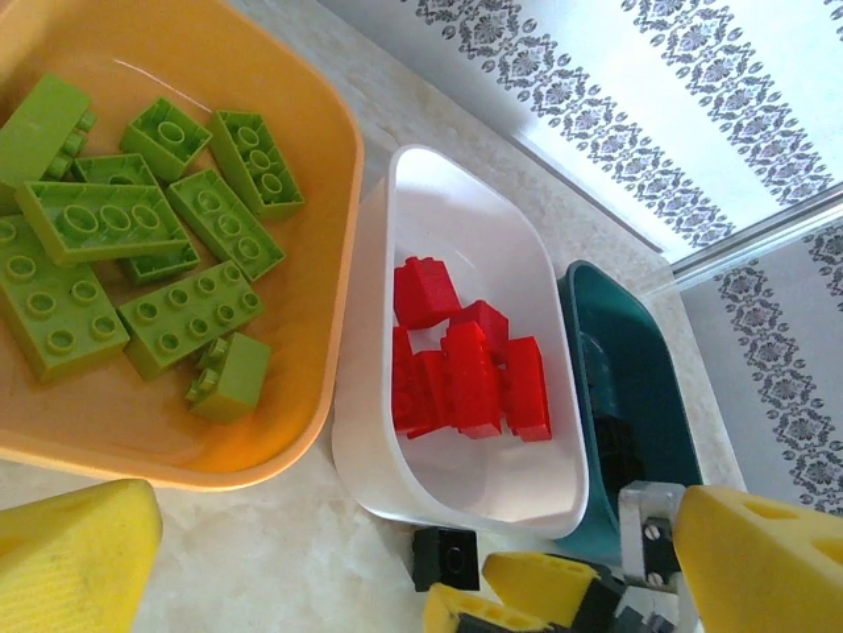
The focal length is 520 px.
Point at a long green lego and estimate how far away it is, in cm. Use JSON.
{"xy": [206, 203], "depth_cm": 27.5}
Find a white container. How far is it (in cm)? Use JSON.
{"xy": [505, 484], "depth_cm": 35.0}
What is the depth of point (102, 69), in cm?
27.5
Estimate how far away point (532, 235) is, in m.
0.41
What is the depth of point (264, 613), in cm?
22.7
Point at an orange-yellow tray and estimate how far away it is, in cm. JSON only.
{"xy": [103, 422], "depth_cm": 21.2}
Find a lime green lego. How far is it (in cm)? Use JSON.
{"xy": [246, 154], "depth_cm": 30.0}
